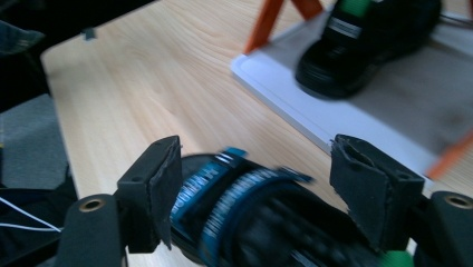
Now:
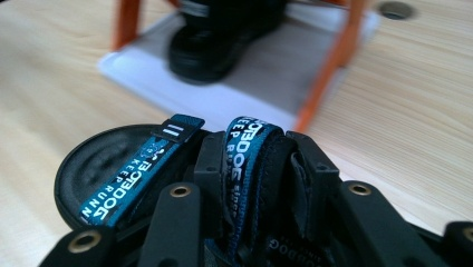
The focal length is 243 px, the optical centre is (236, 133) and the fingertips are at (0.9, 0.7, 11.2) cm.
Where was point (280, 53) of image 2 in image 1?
[418, 80]
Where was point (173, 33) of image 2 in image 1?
[307, 46]
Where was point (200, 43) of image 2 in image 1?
[332, 59]
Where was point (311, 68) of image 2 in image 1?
[458, 103]
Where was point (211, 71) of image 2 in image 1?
[340, 89]
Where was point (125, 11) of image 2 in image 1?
[264, 19]
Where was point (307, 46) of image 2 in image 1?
[453, 76]
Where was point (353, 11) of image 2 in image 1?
out of view
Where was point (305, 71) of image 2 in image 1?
[448, 105]
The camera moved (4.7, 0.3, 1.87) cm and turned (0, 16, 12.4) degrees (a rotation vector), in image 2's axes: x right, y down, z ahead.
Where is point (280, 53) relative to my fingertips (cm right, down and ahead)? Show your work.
In image 1: (418, 80)
Lens distortion: small
With the camera's turn undone = (418, 80) rotated by (0, -16, -12.4) degrees = (316, 61)
Parallax in x = 316 - 280 = 36 px
Pixels from centre = 316 - 236 = 80 px
Depth = (focal length · move right - pixels from centre · move ahead) / parallax = (243 · 4.7 - 80 · 1.87) / 36 = (1142.1 - 149.6) / 36 = 992.5 / 36 = 27.6 cm
Right of the camera = (x - centre x) · depth / focal length = (280 - 236) · 27.6 / 243 = 5.0 cm
Down from the camera = (y - centre y) · depth / focal length = (53 - 133) · 27.6 / 243 = -9.1 cm
From the fingertips = (right, down, depth) - fingertips = (5.0, -9.1, 27.6) - (0.9, 0.7, 11.2) = (4.1, -9.8, 16.4) cm
Between the fingers? no
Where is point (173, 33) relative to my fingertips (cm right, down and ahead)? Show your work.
In image 1: (307, 46)
Lens distortion: small
With the camera's turn undone = (307, 46) rotated by (0, -16, -12.4) degrees = (218, 43)
Parallax in x = 218 - 173 = 45 px
Pixels from centre = 218 - 236 = -18 px
Depth = (focal length · move right - pixels from centre · move ahead) / parallax = (243 · 4.7 - (-18) · 1.87) / 45 = (1142.1 - (-33.66)) / 45 = 1175.76 / 45 = 26.1 cm
Right of the camera = (x - centre x) · depth / focal length = (173 - 236) · 26.1 / 243 = -6.8 cm
Down from the camera = (y - centre y) · depth / focal length = (33 - 133) · 26.1 / 243 = -10.7 cm
From the fingertips = (right, down, depth) - fingertips = (-6.8, -10.7, 26.1) - (0.9, 0.7, 11.2) = (-7.7, -11.4, 14.9) cm
Between the fingers? no
